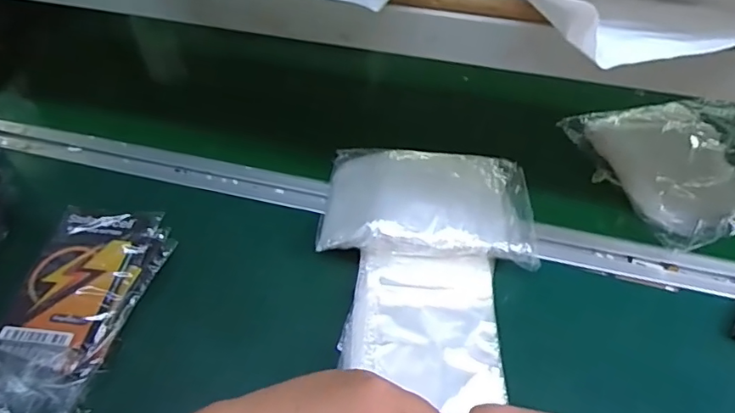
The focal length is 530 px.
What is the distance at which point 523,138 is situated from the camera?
922 mm

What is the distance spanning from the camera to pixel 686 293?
1.601 ft

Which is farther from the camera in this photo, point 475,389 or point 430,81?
point 430,81

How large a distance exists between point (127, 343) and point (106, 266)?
6.8 centimetres

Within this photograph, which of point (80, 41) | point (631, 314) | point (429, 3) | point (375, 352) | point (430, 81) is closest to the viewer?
point (429, 3)

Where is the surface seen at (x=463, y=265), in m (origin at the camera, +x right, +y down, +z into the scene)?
(0.086, 0.052, 0.478)

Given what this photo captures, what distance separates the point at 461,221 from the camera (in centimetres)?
48.1

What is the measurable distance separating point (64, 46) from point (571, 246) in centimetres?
76.4

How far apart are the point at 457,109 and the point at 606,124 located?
40.9 cm

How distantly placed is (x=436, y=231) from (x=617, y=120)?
267 millimetres

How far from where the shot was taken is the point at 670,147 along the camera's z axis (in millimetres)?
533

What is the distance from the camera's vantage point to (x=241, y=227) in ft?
1.708

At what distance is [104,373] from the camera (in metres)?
0.426

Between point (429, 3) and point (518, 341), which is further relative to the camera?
point (518, 341)

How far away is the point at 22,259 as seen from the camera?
1.710ft

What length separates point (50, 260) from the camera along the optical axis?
453mm

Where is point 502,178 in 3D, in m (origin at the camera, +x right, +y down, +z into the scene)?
(0.133, -0.028, 0.531)

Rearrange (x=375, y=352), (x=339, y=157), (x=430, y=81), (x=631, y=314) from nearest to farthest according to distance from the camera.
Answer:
(x=375, y=352), (x=631, y=314), (x=339, y=157), (x=430, y=81)

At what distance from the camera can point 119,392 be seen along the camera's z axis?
435 millimetres

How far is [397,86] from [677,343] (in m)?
0.625

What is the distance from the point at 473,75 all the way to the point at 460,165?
17.39 inches

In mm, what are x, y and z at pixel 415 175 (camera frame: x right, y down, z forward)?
(46, -29, 511)
